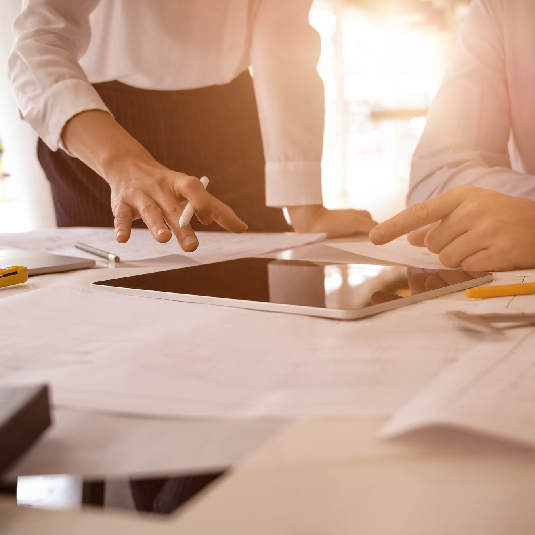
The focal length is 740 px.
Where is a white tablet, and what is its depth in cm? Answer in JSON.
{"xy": [299, 287], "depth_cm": 51.8}
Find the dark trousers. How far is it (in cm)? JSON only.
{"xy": [178, 148], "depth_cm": 102.2}
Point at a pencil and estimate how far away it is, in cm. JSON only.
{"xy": [527, 287], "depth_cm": 50.3}
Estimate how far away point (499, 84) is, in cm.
97.8
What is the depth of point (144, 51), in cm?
95.9
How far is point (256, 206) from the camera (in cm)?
109.5
